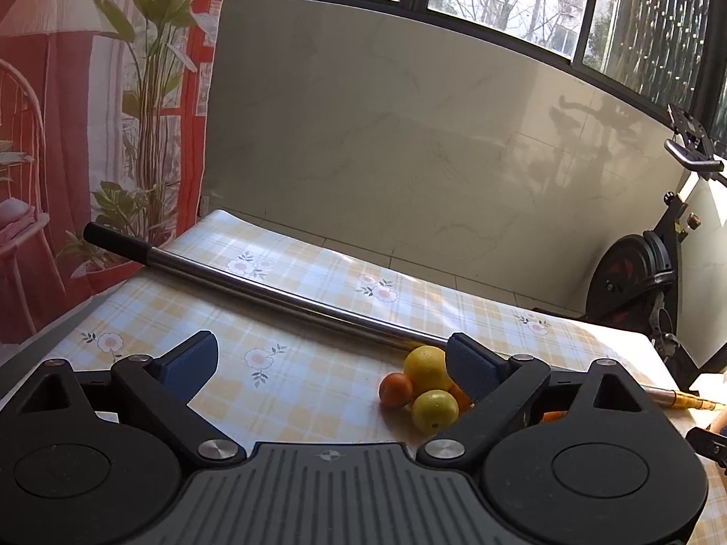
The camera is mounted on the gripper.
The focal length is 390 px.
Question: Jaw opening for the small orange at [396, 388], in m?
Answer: 0.035 metres

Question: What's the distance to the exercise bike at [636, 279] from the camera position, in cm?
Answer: 105.7 centimetres

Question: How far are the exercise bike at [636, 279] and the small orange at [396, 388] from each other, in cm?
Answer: 123.5 centimetres

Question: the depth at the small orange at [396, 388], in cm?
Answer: 37.1 centimetres

